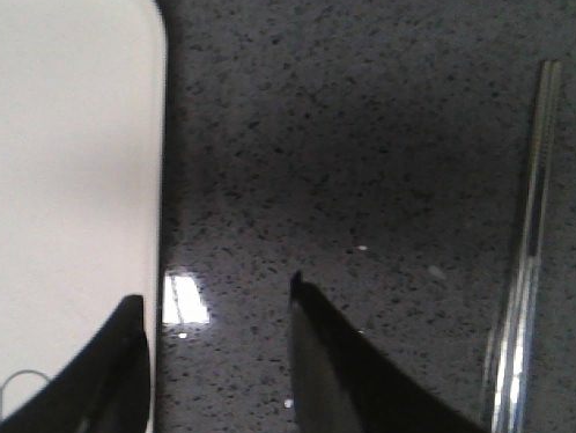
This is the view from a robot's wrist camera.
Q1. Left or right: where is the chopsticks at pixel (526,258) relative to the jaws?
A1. Right

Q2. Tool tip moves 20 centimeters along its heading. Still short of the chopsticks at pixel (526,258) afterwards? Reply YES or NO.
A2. NO

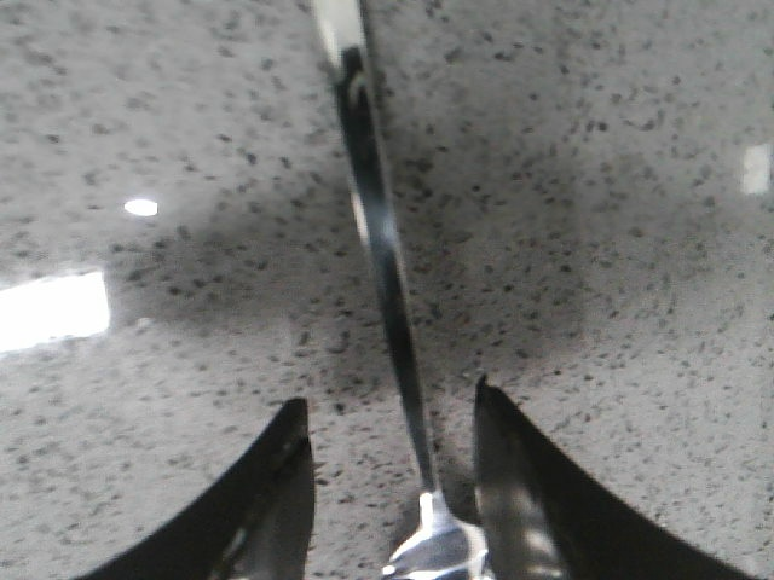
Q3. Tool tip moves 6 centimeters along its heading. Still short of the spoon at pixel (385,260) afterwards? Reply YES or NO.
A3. NO

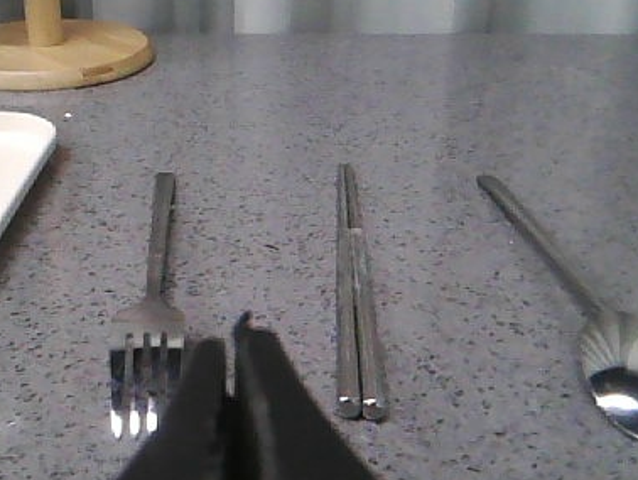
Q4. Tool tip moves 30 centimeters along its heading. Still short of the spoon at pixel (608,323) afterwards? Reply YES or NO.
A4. NO

